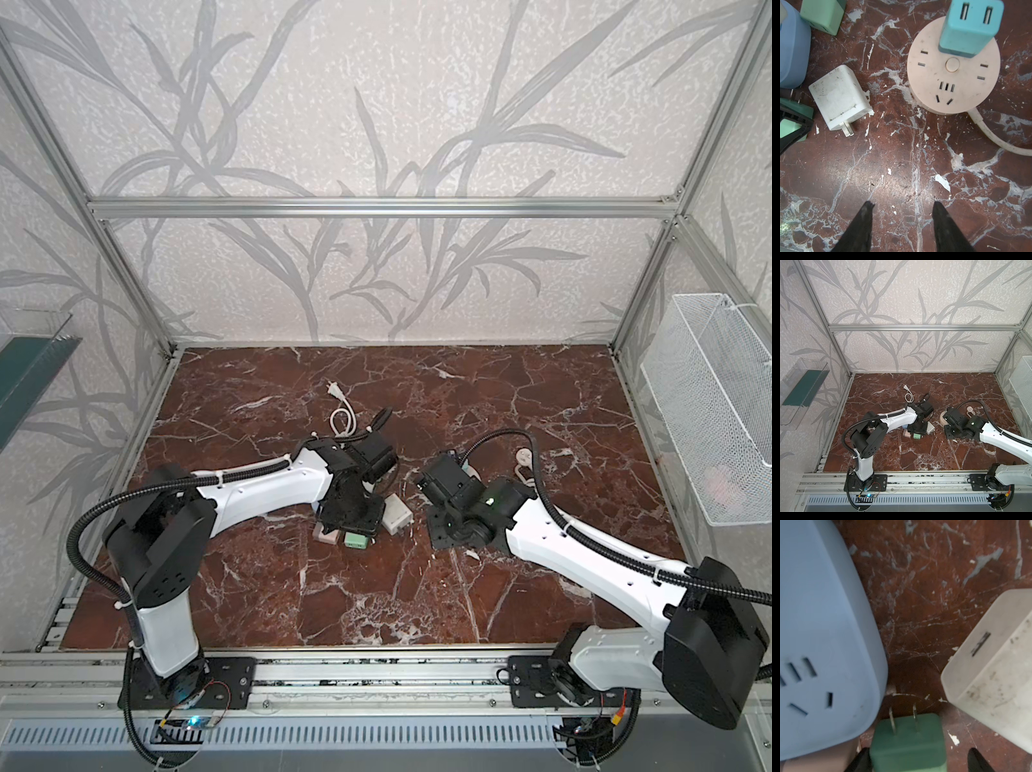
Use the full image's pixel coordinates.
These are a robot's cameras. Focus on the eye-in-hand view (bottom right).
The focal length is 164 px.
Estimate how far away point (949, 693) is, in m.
0.08
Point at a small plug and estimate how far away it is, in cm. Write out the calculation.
Position in the image: (908, 754)
Edges: (871, 761), (945, 750)
Size in pixels = √((945 - 871)² + (761 - 750)²) = 75 px
Physical size ≈ 4.0 cm
Depth = focal length · physical size / size in pixels = 164 · 4.0 / 75 = 8.7 cm
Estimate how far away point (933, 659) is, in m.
0.10
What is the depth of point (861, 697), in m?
0.07
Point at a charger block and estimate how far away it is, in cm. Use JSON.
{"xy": [1029, 671], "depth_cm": 6.6}
